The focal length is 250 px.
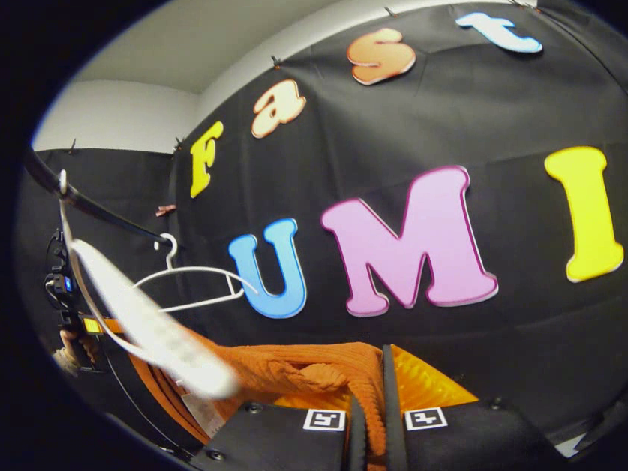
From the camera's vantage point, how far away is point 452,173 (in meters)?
0.380

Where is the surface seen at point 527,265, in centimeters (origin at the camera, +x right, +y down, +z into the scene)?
(37.6, 6.5, 29.7)

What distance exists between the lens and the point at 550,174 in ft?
0.842

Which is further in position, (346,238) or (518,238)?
(346,238)

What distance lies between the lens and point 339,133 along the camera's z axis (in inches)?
21.63

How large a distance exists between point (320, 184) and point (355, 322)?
0.390 meters

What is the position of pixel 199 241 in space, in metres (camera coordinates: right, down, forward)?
(-0.504, 0.030, 0.951)

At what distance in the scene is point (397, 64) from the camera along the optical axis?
44.5cm

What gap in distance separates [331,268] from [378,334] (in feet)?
0.686

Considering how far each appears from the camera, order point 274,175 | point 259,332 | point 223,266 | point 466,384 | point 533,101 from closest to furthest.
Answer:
point 533,101
point 466,384
point 274,175
point 259,332
point 223,266

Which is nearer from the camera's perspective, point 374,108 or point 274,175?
point 374,108

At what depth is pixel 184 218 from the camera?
1.033 meters

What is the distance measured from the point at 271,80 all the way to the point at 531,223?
966mm

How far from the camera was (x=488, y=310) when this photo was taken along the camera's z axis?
343mm

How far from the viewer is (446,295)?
39.5cm

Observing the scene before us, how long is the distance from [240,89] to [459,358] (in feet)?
4.289

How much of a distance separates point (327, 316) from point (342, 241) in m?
0.226

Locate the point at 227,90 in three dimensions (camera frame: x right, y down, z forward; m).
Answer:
(-0.785, -1.278, 1.485)

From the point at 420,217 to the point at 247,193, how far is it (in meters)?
0.551

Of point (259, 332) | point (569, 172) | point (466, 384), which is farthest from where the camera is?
point (259, 332)

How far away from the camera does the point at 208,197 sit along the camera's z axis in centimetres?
89.4

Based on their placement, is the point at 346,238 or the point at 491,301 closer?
the point at 491,301

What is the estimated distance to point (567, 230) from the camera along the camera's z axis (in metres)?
0.243
